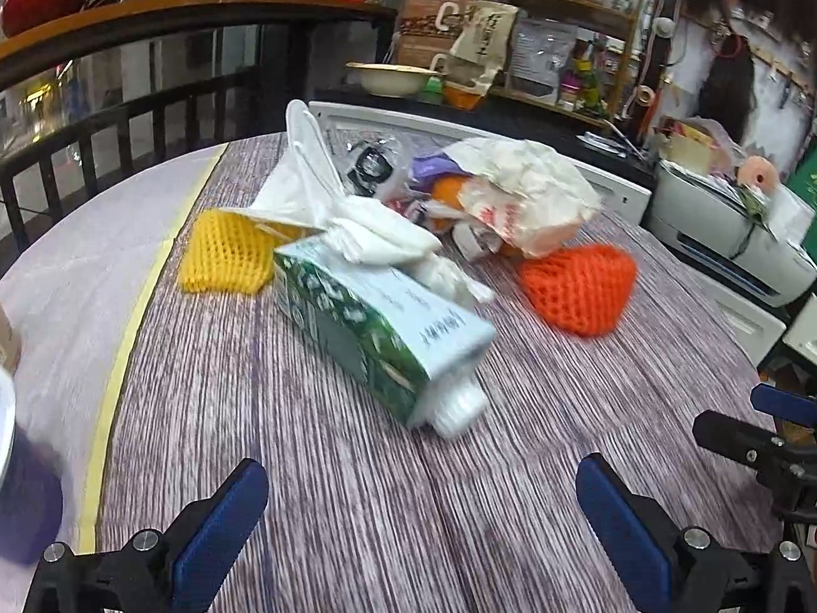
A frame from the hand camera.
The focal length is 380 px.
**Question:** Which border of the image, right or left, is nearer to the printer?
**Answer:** right

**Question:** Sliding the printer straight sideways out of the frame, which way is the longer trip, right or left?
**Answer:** left

